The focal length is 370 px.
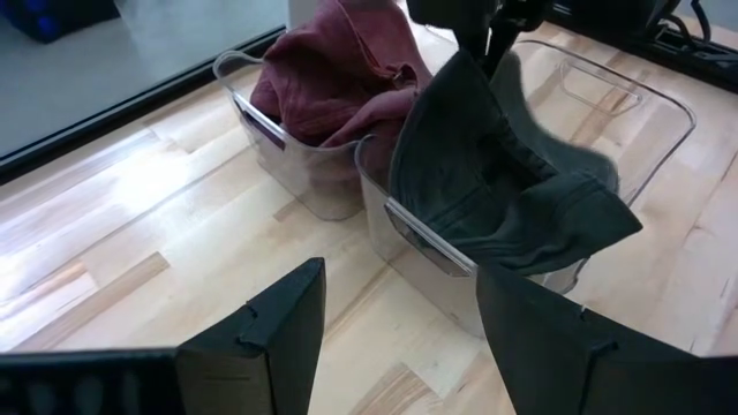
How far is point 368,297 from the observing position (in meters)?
0.315

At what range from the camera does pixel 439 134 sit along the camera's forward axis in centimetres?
28.7

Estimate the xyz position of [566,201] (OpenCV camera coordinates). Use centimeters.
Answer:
(13.1, -0.7, 25.0)

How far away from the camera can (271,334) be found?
0.064 meters

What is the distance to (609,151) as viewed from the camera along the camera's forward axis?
0.419 metres

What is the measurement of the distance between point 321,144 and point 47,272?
26.5 centimetres

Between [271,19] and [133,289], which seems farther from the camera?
[271,19]

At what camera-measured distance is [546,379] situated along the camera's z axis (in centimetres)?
7.4

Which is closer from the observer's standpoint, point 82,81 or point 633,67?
point 633,67

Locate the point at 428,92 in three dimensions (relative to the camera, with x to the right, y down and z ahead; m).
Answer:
(0.041, -0.087, 0.273)

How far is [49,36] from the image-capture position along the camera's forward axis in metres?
2.215

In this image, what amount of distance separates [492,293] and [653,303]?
1.009ft

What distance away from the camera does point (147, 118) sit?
44.5 centimetres

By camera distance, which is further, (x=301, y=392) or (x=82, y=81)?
(x=82, y=81)

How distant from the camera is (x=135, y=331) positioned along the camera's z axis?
0.970 feet

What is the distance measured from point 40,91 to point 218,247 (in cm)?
241.5

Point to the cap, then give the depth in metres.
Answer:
[496, 183], 0.320 metres

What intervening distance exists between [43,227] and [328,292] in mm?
283
